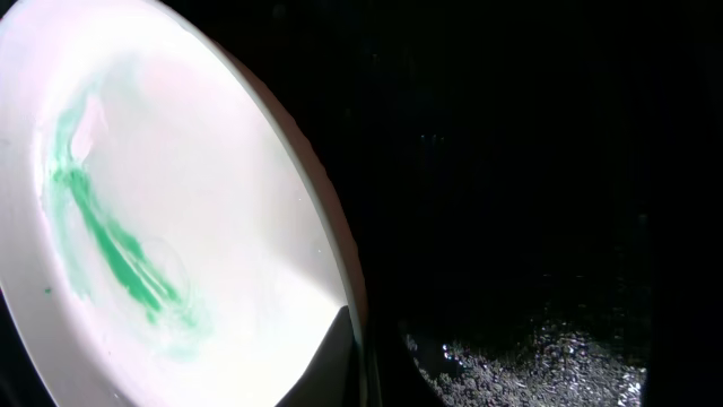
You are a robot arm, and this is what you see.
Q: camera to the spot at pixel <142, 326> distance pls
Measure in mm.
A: Around 162 millimetres.
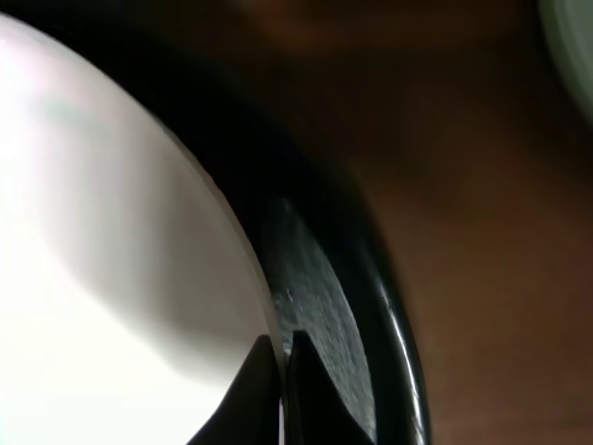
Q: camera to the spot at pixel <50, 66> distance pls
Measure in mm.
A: Around 114 millimetres.
